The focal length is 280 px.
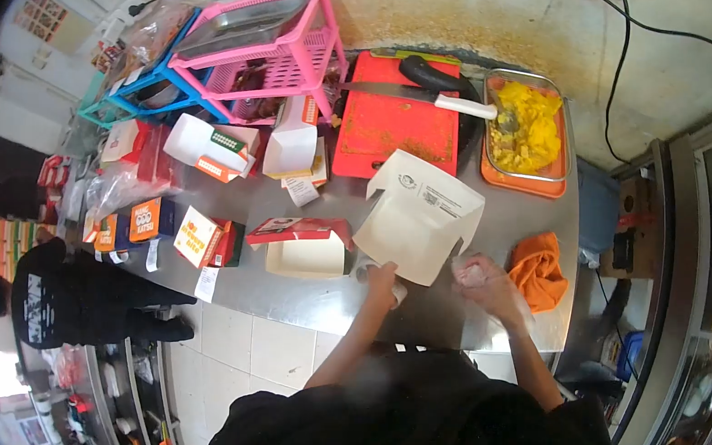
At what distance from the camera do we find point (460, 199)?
455 millimetres

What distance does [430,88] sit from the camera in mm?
530

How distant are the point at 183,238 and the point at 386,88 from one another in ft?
1.907

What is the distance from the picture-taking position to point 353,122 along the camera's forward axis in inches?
22.77

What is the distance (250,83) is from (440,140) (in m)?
0.449

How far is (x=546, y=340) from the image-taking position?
49.9 centimetres

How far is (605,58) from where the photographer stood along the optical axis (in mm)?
361

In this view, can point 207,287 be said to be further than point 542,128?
Yes

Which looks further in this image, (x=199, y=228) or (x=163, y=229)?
(x=163, y=229)

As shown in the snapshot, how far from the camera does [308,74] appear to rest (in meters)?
0.462

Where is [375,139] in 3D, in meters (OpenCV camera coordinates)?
(0.038, -0.169, 0.553)

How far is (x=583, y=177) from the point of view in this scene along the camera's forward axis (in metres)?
0.840

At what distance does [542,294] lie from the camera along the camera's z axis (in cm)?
49.1

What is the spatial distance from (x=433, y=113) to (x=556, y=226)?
0.388 m

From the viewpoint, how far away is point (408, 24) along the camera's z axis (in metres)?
0.498

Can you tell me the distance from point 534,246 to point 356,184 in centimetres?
44.9

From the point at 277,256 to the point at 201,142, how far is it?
1.159 feet

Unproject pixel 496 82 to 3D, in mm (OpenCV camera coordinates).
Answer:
(350, -362, 582)

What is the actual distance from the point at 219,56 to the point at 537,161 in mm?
690

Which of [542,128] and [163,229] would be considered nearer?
[542,128]

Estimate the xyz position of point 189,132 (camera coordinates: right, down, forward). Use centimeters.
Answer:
(-43.6, -23.7, 60.9)
